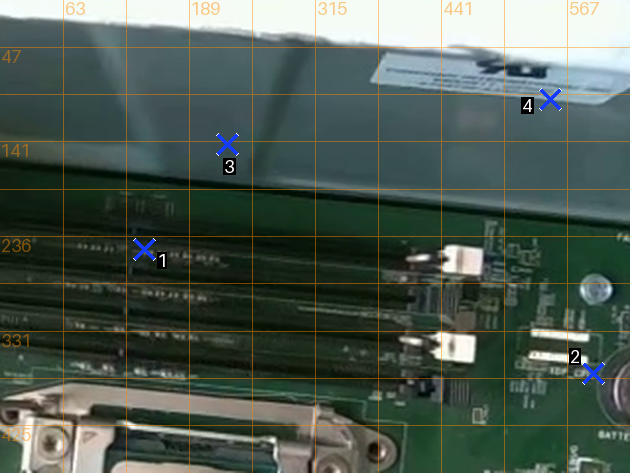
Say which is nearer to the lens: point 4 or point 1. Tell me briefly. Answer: Going with point 4.
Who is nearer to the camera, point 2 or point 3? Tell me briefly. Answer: Looks like point 3.
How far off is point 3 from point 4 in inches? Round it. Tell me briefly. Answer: Just about 3 in.
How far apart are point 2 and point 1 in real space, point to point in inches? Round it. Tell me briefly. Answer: Looks like 5 in.
